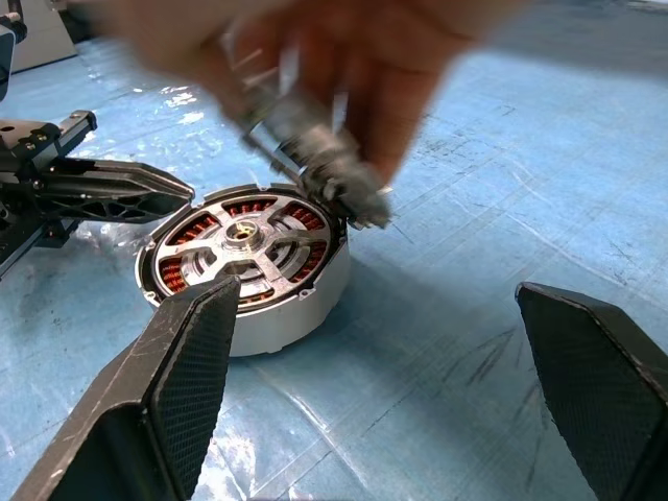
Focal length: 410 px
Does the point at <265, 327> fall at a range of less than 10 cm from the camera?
Nope
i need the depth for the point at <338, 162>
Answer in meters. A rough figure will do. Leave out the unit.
0.14
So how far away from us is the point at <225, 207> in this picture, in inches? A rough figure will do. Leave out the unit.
8
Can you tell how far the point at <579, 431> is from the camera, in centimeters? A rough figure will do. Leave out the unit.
8
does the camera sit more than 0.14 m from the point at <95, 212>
Yep
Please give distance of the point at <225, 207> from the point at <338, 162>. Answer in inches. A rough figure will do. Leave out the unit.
3
